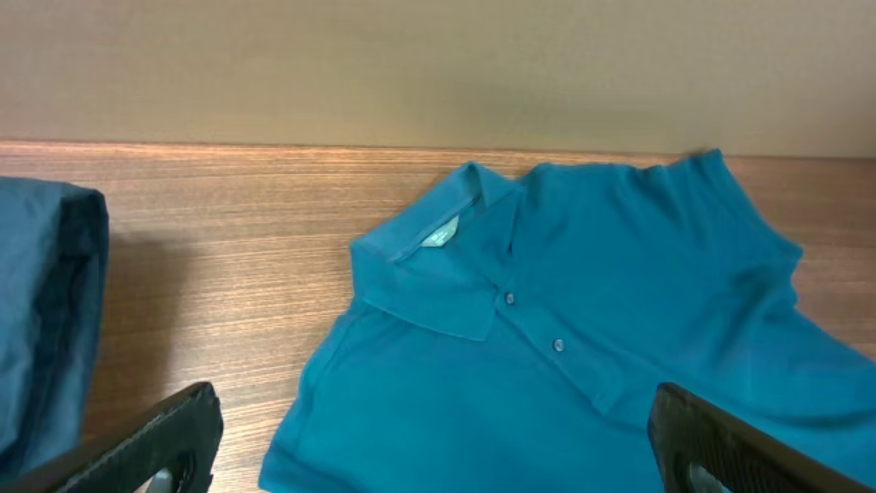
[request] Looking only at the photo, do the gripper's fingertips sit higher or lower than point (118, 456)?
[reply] higher
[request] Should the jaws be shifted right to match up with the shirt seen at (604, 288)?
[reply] yes
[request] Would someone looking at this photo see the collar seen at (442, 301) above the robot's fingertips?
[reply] yes
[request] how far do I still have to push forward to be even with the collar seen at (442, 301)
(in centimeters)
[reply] 26.3 centimeters
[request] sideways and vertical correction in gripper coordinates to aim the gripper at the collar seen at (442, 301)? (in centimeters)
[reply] right: 0.4 centimeters, then down: 14.5 centimeters
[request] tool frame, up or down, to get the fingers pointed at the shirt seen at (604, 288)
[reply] down
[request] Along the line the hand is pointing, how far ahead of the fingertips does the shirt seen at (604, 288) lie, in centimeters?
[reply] 30.6 centimeters
